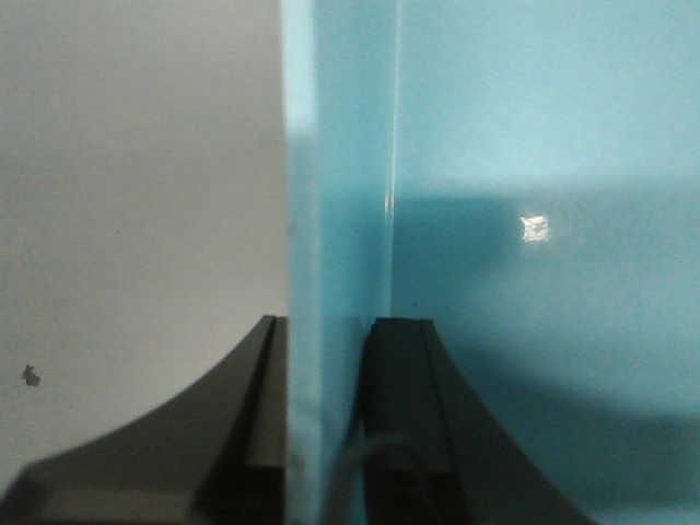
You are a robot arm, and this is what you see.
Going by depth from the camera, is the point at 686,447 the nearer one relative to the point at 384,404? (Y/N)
N
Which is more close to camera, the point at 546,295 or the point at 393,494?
the point at 393,494
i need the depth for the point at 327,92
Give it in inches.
about 3.1 in
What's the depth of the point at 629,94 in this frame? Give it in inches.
about 5.9 in
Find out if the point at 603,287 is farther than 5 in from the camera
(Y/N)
Y
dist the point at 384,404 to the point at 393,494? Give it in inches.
about 0.6 in
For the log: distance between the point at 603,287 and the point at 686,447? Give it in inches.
about 2.0 in
